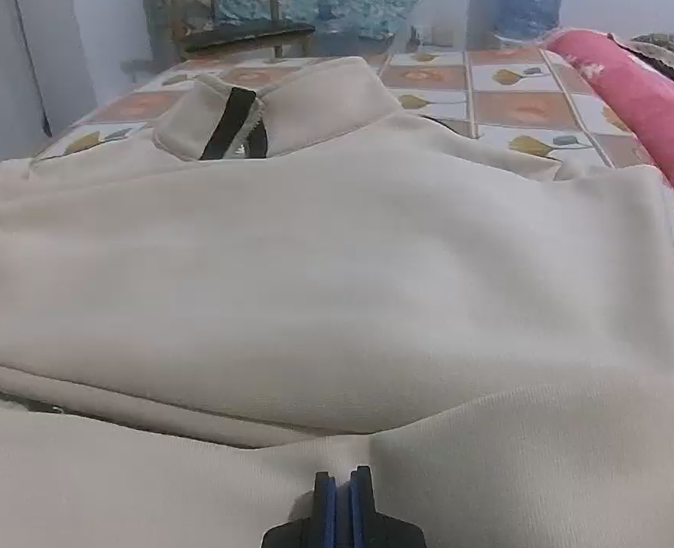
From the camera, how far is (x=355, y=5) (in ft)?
5.763

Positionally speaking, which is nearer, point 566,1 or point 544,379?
point 544,379

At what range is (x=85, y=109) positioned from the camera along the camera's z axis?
1.612m

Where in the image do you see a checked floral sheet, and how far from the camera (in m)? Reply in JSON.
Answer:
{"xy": [507, 84], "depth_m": 0.458}

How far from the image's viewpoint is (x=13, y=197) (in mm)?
281

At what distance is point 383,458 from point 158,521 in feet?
0.215

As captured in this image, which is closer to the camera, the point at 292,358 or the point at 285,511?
the point at 285,511

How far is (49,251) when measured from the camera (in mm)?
225

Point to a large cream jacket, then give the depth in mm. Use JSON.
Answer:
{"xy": [312, 292], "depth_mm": 168}

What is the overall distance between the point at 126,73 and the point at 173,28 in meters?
0.270

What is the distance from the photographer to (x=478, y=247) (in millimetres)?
181

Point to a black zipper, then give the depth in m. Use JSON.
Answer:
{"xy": [231, 126], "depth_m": 0.297}

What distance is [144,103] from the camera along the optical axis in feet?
1.614

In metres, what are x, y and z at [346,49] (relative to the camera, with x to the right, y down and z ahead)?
(0.036, -0.938, 1.833)

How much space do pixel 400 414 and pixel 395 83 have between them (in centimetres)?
43.0

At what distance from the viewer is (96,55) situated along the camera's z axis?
1.540 metres

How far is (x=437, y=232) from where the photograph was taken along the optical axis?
190mm

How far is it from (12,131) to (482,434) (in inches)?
70.47

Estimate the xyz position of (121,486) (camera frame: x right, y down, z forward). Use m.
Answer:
(-0.065, 0.060, 0.122)

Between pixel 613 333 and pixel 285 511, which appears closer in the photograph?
pixel 285 511
